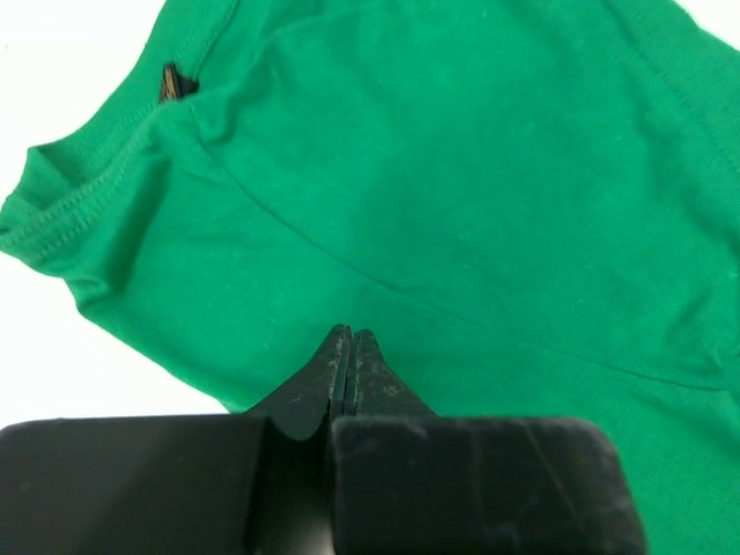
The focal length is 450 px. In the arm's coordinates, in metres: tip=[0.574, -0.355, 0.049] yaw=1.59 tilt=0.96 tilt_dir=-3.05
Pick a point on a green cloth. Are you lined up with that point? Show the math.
Green cloth: at (494, 184)
Going straight down, the gripper lands at: (360, 331)
Error right in the picture ≈ 0.049 m
Error up in the picture ≈ 0.052 m
Picture right, in the arm's axes = (cos(yaw), sin(yaw)) = (cos(1.59), sin(1.59)) = (-0.019, 1.000)
Picture up, in the arm's axes = (-sin(yaw), cos(yaw)) = (-1.000, -0.019)
Move = error right · picture right + error up · picture up = 0.049 · (-0.019, 1.000) + 0.052 · (-1.000, -0.019) = (-0.053, 0.048) m
Goal = tip + move = (0.574, -0.355) + (-0.053, 0.048) = (0.521, -0.307) m
Distance to move = √((-0.053)² + 0.048²) = 0.072 m
Lined up (within 0.02 m)? 0.072 ≥ 0.02, so no
